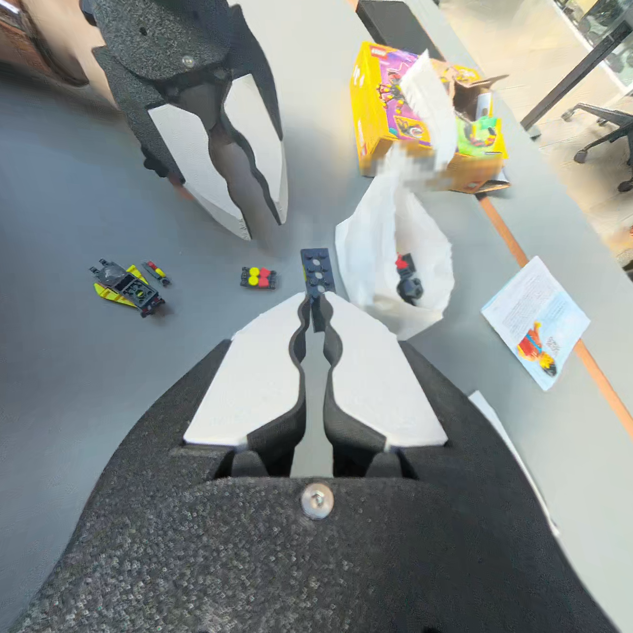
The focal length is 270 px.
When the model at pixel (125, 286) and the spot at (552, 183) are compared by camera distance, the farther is the spot at (552, 183).
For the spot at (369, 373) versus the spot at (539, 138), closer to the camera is the spot at (369, 373).
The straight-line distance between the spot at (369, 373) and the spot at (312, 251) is 0.09 m.
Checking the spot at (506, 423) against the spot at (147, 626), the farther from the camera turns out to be the spot at (506, 423).
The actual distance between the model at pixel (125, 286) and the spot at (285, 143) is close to 0.21 m.
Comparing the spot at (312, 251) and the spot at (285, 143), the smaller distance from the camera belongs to the spot at (312, 251).
